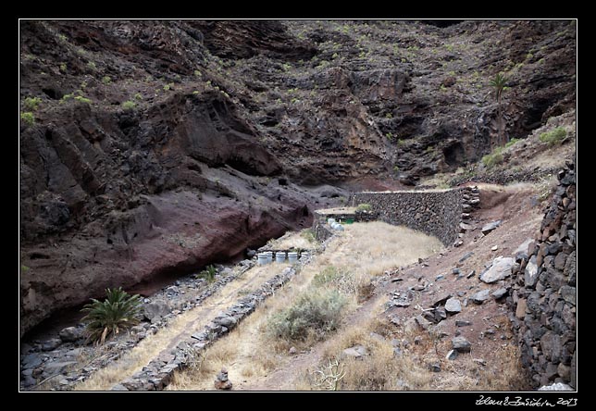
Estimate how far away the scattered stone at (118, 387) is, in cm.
582.8
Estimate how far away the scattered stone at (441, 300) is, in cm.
643.6
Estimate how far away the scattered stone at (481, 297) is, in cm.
592.6
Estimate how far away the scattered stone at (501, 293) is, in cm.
568.9
